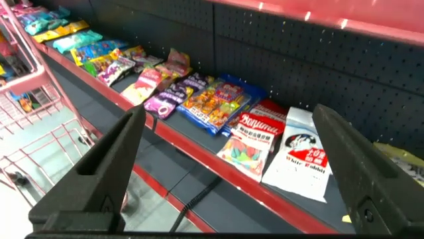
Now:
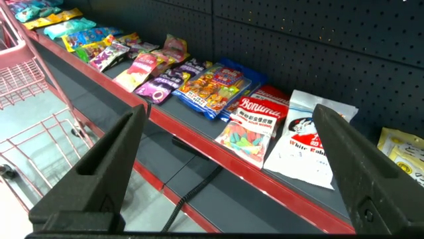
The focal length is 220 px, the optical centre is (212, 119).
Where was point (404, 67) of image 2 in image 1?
[391, 89]
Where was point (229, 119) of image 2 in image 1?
[230, 134]
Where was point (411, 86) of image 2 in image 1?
[398, 106]
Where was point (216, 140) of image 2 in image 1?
[218, 154]
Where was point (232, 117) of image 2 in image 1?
[232, 133]
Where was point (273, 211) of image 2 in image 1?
[272, 217]
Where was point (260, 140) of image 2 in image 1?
[258, 155]
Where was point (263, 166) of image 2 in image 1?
[261, 180]
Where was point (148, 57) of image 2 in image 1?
[153, 72]
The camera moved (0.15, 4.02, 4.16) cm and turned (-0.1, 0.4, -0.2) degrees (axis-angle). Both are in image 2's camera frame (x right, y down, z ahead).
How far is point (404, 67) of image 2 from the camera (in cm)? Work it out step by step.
Match in image 1: (391, 89)
Lens distortion: small
With the camera's turn undone = (391, 89) rotated by (0.1, -0.4, 0.2) degrees = (389, 89)
Shift in y = 89 - 67 = 22 px
Pixels from centre = 89 - 119 = -30 px
Depth = (focal length * move down - pixels from centre * move ahead) / shift = (220 * 4.02 - (-30) * 4.16) / 22 = (884.4 - (-124.8)) / 22 = 1009.2 / 22 = 45.9 cm
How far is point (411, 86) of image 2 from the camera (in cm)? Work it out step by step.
Match in image 1: (398, 106)
Lens distortion: small
With the camera's turn undone = (398, 106) rotated by (0.1, -0.4, 0.2) degrees = (395, 106)
Shift in y = 106 - 86 = 20 px
Pixels from centre = 106 - 119 = -13 px
Depth = (focal length * move down - pixels from centre * move ahead) / shift = (220 * 4.02 - (-13) * 4.16) / 20 = (884.4 - (-54.08)) / 20 = 938.48 / 20 = 46.9 cm
